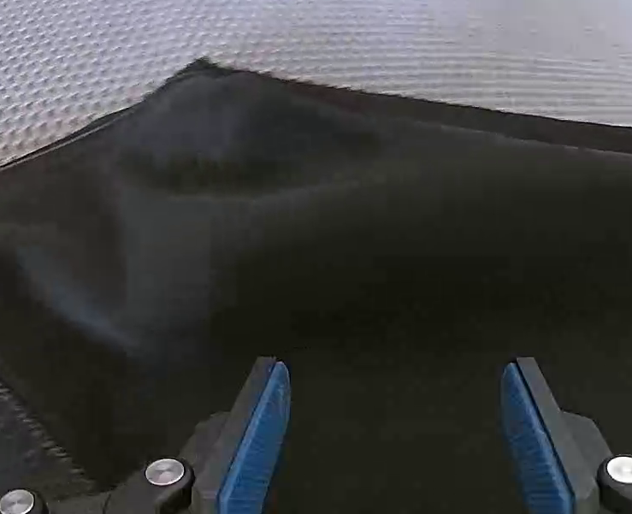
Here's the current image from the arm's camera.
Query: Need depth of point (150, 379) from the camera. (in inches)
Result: I'd say 5.4 in.
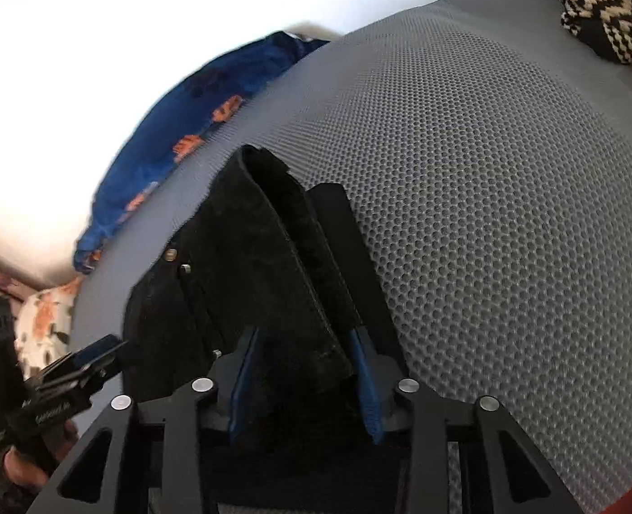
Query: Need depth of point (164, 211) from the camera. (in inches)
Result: I'd say 16.0 in.
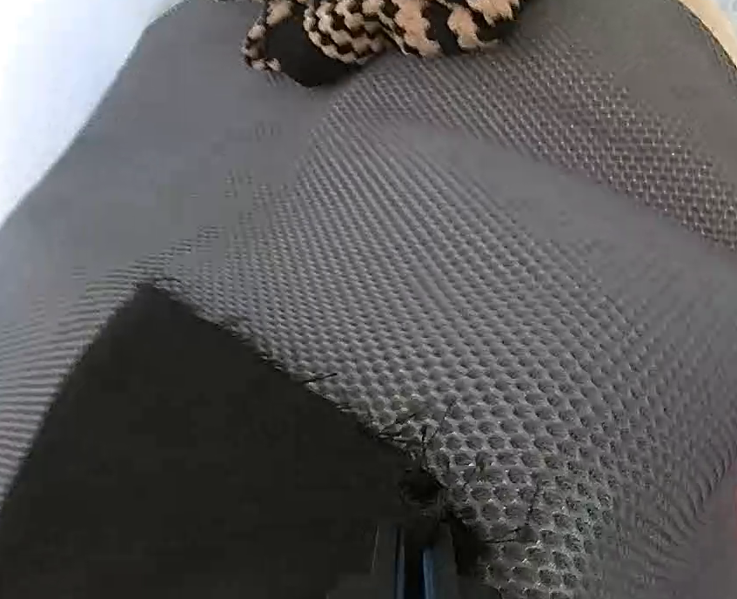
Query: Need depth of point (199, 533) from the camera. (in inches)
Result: I'd say 6.1 in.
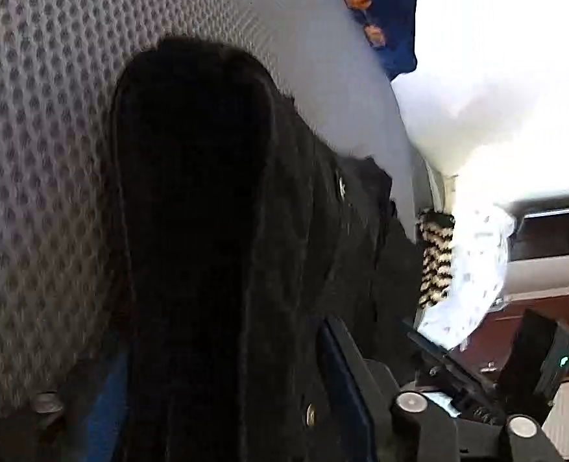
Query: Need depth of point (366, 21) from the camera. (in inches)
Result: I'd say 21.0 in.
